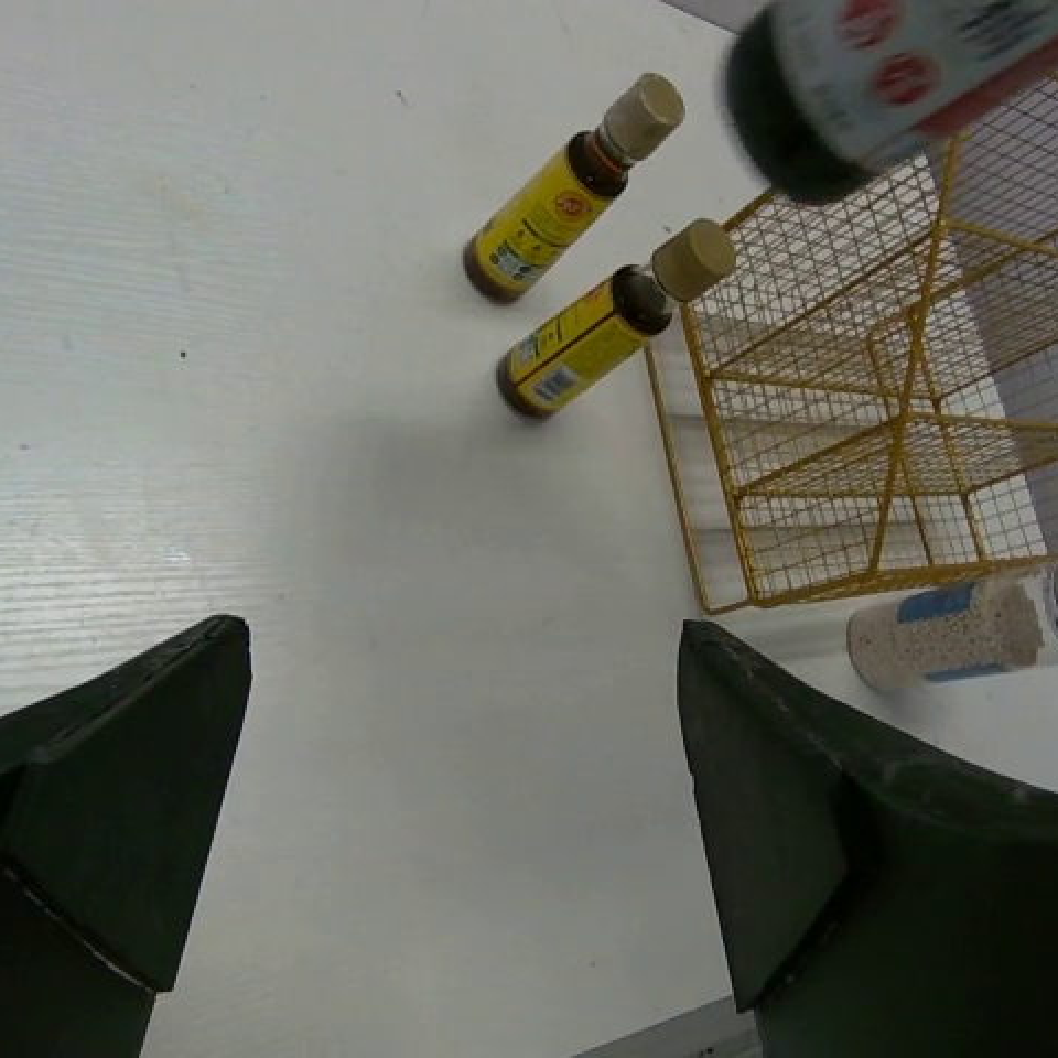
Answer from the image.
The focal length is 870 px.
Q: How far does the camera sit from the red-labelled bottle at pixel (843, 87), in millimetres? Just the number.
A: 240
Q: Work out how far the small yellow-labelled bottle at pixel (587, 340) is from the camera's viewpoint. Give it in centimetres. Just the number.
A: 42.9
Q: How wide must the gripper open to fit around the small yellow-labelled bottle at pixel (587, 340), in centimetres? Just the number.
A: 3.5
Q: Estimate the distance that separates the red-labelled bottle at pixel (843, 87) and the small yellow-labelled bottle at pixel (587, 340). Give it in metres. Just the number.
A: 0.198
